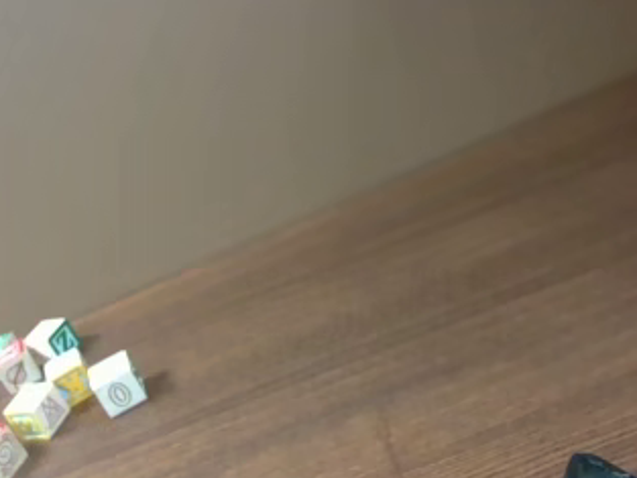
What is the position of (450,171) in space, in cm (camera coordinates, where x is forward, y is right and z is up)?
(60.4, 11.4, 6.0)

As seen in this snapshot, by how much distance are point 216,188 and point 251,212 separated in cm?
4.1

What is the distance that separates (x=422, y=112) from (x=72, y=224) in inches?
13.45

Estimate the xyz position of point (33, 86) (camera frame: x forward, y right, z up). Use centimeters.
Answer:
(54.2, -24.5, 13.2)

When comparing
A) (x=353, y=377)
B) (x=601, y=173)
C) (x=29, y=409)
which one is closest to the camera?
(x=353, y=377)

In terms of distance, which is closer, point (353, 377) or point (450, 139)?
point (353, 377)

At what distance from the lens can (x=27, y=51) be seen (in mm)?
532

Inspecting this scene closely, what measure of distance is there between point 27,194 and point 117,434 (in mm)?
258

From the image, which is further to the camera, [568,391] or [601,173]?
[601,173]

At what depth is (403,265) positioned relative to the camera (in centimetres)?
49.6

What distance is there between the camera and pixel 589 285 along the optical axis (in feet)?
1.33

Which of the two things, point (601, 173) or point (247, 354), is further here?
point (601, 173)

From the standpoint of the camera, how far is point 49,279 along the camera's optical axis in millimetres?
610

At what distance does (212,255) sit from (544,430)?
1.249ft

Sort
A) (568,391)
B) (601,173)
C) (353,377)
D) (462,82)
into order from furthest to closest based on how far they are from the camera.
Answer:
(462,82)
(601,173)
(353,377)
(568,391)

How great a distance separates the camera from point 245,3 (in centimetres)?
55.6

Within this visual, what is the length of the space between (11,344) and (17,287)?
0.244 ft

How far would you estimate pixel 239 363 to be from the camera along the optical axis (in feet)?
1.50

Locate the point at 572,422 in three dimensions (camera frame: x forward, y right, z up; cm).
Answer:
(32.3, 11.7, -8.6)

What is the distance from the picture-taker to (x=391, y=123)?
0.62 meters

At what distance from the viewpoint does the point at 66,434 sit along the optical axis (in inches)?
17.88

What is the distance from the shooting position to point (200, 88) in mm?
574

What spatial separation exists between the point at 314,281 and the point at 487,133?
24.5cm
